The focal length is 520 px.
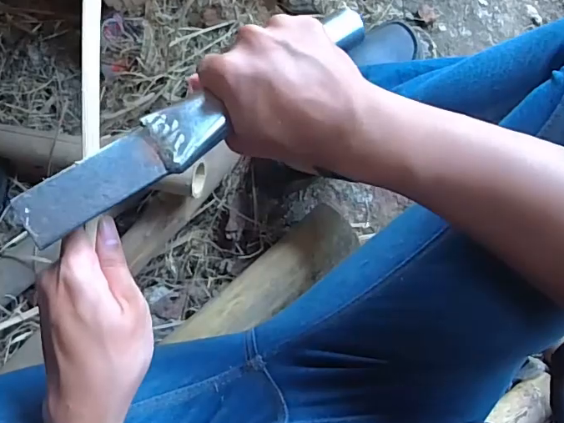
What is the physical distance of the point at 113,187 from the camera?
287 mm

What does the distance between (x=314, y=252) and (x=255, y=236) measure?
0.090 metres

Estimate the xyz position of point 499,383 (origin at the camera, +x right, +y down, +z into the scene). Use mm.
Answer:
(191, 141, 389)

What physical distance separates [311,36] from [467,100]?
0.501 ft

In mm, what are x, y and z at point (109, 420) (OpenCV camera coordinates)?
(-96, 126, 276)

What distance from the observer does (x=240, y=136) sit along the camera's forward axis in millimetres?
317

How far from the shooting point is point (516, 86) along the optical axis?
35.8 cm

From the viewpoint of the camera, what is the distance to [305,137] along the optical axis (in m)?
0.309

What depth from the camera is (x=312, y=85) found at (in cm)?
30.4

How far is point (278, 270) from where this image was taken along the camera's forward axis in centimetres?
58.0

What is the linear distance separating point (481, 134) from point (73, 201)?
238mm

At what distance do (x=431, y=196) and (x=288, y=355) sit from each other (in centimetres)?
18.7

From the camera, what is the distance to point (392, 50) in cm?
61.4

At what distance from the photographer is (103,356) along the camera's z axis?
0.275m

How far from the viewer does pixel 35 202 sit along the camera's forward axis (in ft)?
0.893

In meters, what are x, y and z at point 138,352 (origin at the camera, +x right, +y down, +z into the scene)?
(-0.082, 0.085, 0.290)

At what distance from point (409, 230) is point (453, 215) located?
10.7cm
